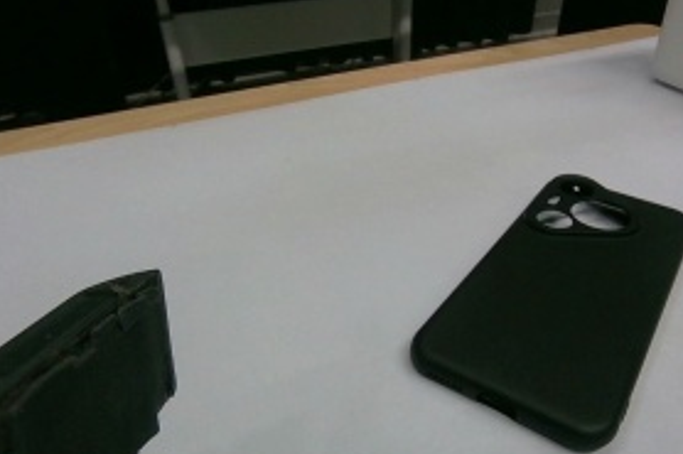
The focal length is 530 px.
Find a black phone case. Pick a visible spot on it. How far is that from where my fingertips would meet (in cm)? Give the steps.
Where the fingertips would meet: pixel (432, 306), depth ~ 11.2 cm
Black phone case: pixel (534, 342), depth ~ 20.1 cm
Forward = object depth - fingertip depth = 20.1 - 11.2 = 8.9 cm
Right of the fingertips ~ 4.7 cm
Down from the fingertips ~ 1.9 cm
Straight-line distance = sqrt(forward**2 + right**2 + down**2) = sqrt(8.9**2 + 4.7**2 + 1.9**2) = 10.2 cm
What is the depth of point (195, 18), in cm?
151.4
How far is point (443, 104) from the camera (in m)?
0.403
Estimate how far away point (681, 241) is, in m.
0.254
